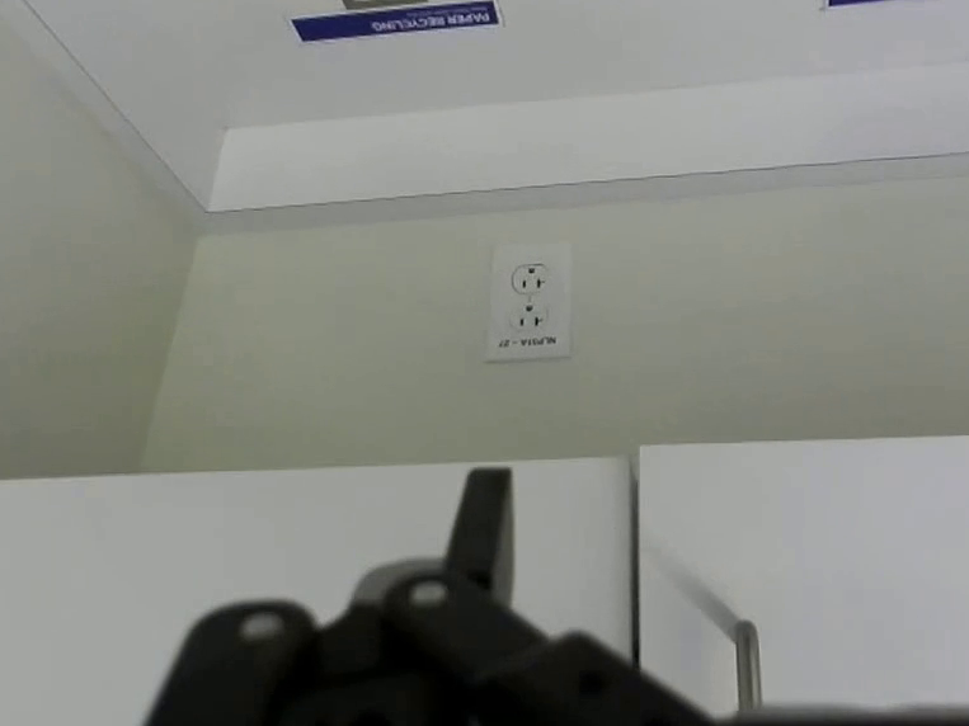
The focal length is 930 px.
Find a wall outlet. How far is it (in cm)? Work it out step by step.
Position in the image: (530, 302)
Opposite edges: (490, 303), (570, 303)
Size in the image = 570 - 490 = 80 px
True size ≈ 7.1 cm
Depth = focal length · true size / size in the image = 930 · 7.1 / 80 = 82.5 cm
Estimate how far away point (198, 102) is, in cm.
87.3
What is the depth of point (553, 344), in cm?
79.9
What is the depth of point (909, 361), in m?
0.750
